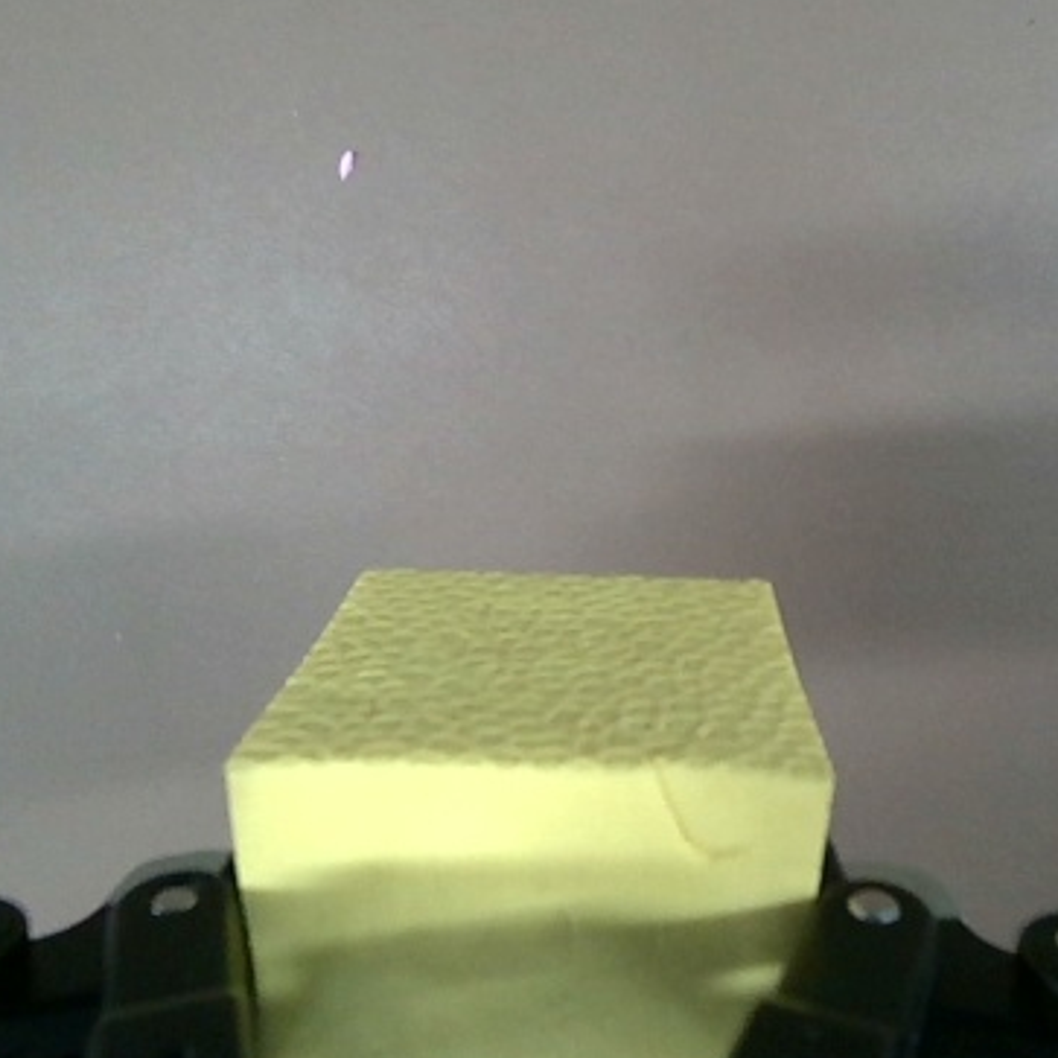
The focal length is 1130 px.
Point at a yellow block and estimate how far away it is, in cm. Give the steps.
Position in the image: (529, 802)
Edges: (234, 833), (826, 833)
Apparent size = 826 - 234 = 592 px
Physical size: about 5.6 cm
Distance from the camera = focal length * physical size / apparent size = 1130 * 5.6 / 592 = 10.7 cm
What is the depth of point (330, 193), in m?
0.343
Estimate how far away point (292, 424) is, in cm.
34.9
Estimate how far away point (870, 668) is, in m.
0.355
